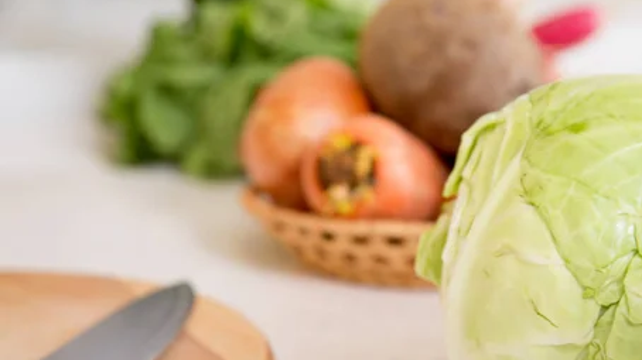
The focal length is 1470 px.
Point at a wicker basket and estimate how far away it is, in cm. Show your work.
Pixel: (345, 243)
Edges: (242, 204), (430, 284)
Apparent size = √((430 - 242)² + (284 - 204)²) = 204 px
True size ≈ 12.6 cm
Distance = focal length × true size / apparent size = 1470 × 12.6 / 204 = 90.8 cm
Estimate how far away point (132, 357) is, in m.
0.734
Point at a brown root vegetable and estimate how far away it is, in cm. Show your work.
Pixel: (446, 58)
Edges: (359, 60), (542, 57)
Apparent size = √((542 - 359)² + (60 - 57)²) = 183 px
True size ≈ 11.6 cm
Distance = focal length × true size / apparent size = 1470 × 11.6 / 183 = 93.2 cm
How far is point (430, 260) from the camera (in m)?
0.723
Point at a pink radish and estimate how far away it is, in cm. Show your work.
Pixel: (567, 27)
Edges: (536, 38), (598, 16)
Apparent size = √((598 - 536)² + (38 - 16)²) = 66 px
True size ≈ 4.7 cm
Distance = focal length × true size / apparent size = 1470 × 4.7 / 66 = 104.7 cm
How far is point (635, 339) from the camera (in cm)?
64.7
